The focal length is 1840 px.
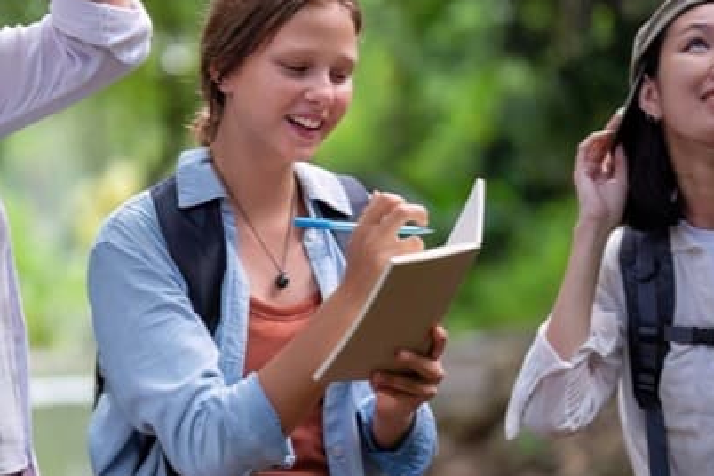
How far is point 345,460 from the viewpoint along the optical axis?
2.64 m

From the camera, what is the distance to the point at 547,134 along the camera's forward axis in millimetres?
14043

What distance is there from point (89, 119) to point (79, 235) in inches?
70.3

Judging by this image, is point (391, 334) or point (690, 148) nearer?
point (391, 334)

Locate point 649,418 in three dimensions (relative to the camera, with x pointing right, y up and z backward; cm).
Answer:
(44, -27, -282)

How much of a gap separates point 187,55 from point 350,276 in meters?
12.7

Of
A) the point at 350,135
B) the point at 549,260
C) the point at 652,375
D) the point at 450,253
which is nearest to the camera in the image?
the point at 450,253

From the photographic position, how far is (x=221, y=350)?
2613 millimetres

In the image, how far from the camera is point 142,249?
2641mm

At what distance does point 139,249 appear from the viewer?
2.64 m

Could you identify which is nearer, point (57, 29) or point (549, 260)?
point (57, 29)

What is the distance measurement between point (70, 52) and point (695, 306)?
1.00 meters

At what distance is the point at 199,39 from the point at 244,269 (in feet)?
1.22

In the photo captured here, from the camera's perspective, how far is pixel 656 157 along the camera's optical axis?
290 centimetres

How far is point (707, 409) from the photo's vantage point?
109 inches

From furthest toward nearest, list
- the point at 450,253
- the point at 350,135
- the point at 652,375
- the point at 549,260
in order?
the point at 350,135 > the point at 549,260 > the point at 652,375 > the point at 450,253

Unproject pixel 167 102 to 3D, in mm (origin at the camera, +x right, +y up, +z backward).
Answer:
(-1481, 1066, -14399)

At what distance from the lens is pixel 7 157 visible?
31303 mm

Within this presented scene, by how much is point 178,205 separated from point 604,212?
0.66 metres

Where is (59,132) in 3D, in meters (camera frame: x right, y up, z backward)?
(-6.01, 2.14, -36.98)

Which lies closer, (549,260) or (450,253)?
(450,253)

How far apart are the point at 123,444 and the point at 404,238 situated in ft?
1.85

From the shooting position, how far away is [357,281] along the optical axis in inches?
92.2
